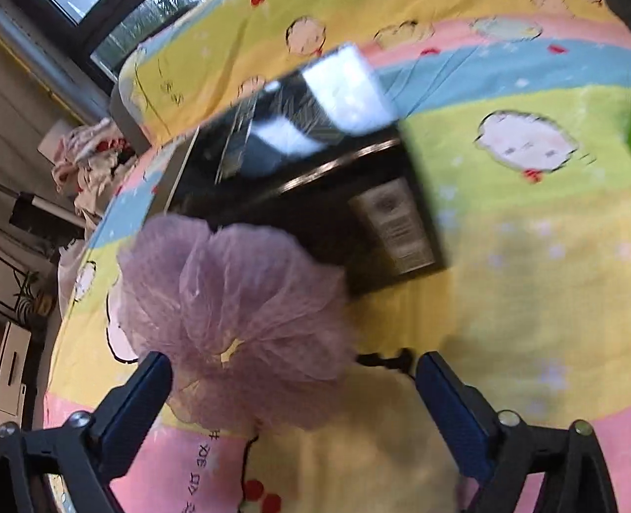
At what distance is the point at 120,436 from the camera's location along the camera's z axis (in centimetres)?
6.0

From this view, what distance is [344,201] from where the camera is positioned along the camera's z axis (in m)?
0.105

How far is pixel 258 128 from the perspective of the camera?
13.2 cm

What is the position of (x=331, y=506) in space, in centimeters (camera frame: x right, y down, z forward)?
(1.0, 11.9, 10.9)

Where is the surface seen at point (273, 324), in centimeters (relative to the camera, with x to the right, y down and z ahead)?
(-1.5, 2.4, 10.4)

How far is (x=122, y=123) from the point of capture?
1.729ft

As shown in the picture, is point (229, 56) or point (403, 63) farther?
point (229, 56)

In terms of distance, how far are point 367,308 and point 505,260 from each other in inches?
3.19

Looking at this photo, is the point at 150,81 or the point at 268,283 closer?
the point at 268,283

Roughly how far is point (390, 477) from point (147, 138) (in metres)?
0.674

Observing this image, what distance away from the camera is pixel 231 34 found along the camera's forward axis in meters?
0.400

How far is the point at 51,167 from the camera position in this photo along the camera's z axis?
0.998 metres

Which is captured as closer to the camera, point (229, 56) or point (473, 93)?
point (473, 93)

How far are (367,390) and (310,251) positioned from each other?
0.244 ft

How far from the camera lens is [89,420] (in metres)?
0.057

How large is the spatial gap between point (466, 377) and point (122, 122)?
28.72 inches

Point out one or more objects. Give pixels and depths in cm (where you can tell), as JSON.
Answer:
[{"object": "purple mesh bath pouf", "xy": [241, 322]}, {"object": "black box", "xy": [320, 169], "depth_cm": 9.8}]

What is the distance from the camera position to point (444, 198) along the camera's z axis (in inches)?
6.97
